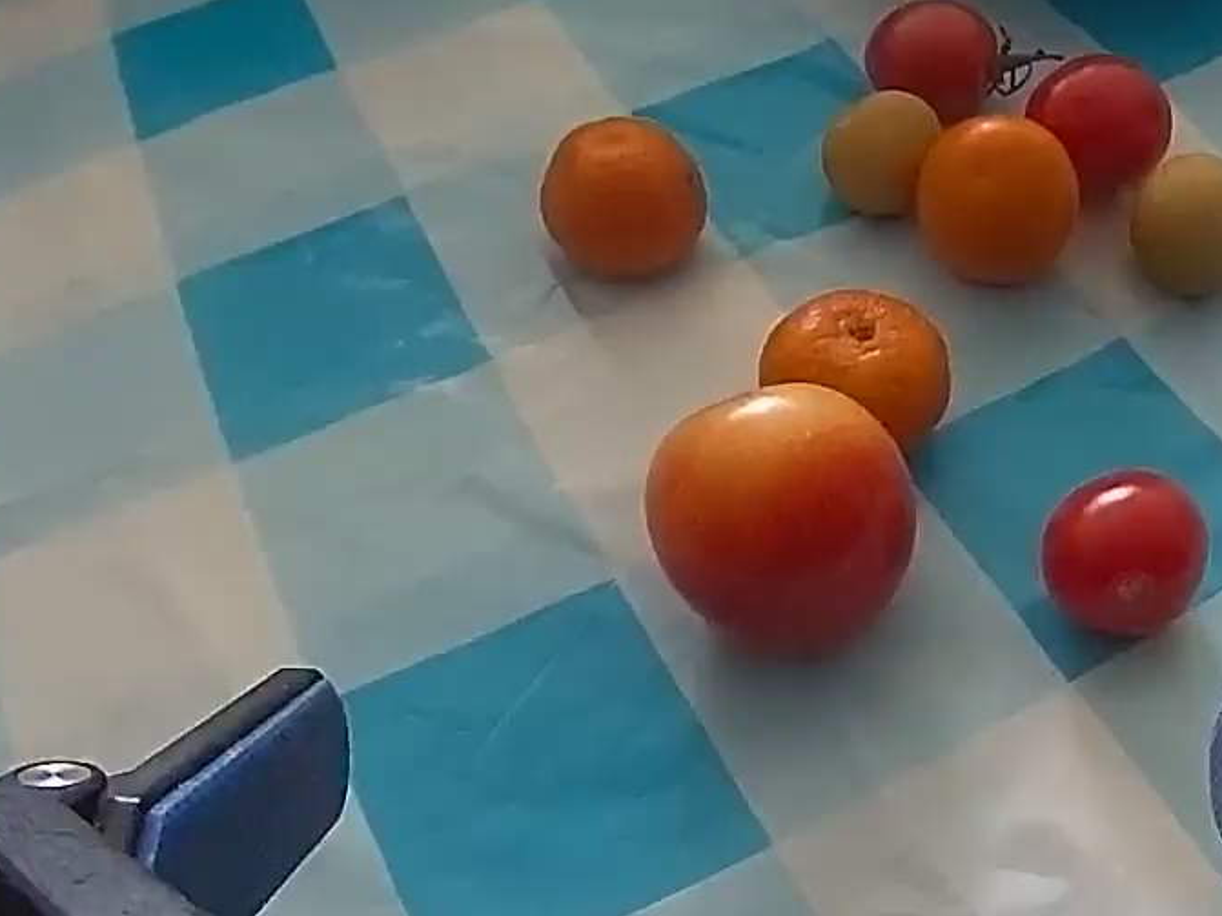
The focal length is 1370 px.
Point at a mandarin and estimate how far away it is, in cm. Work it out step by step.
Location: (998, 175)
Edge pixels: (997, 115), (997, 283)
Size in the image = 283 - 115 = 168 px
Physical size: about 3.1 cm
Depth = focal length * physical size / size in the image = 1370 * 3.1 / 168 = 25.3 cm
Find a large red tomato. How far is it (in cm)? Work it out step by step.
Location: (776, 498)
Edge pixels: (742, 396), (826, 648)
Size in the image = sqrt((826 - 742)^2 + (648 - 396)^2) = 266 px
Physical size: about 4.0 cm
Depth = focal length * physical size / size in the image = 1370 * 4.0 / 266 = 20.6 cm
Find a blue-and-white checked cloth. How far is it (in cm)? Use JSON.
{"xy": [110, 325], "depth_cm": 26.0}
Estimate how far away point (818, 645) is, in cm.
20.4
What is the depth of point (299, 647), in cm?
21.4
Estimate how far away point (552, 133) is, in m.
0.30
